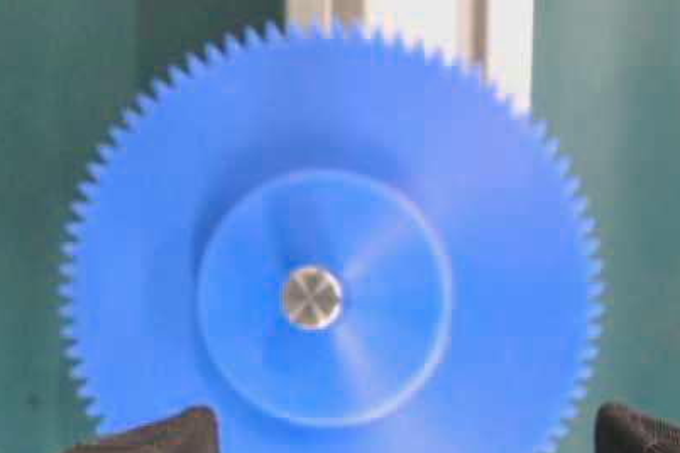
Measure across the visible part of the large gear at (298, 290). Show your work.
Physical size ≈ 11.6 cm
Opposite edges: (63, 286), (597, 297)
Apparent size = sqrt((597 - 63)^2 + (297 - 286)^2) = 534 px
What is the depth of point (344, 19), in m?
0.270
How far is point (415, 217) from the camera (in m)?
0.224
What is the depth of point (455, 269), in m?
0.228
